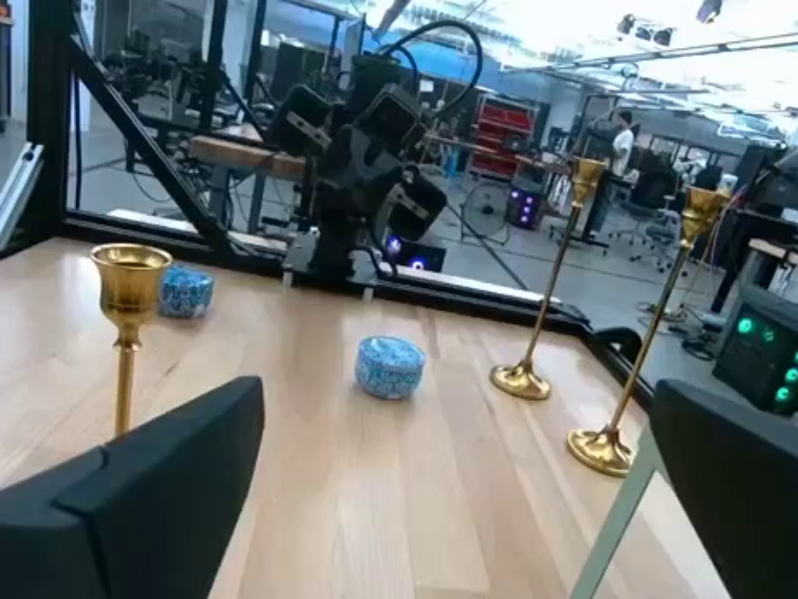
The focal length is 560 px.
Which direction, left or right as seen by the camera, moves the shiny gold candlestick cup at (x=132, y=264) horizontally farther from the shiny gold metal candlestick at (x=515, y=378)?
Left
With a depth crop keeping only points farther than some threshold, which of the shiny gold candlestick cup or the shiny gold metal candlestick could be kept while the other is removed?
The shiny gold metal candlestick
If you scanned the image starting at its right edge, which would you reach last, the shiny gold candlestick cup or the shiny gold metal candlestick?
The shiny gold candlestick cup
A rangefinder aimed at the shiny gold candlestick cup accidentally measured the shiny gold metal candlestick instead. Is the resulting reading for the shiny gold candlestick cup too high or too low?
Too high
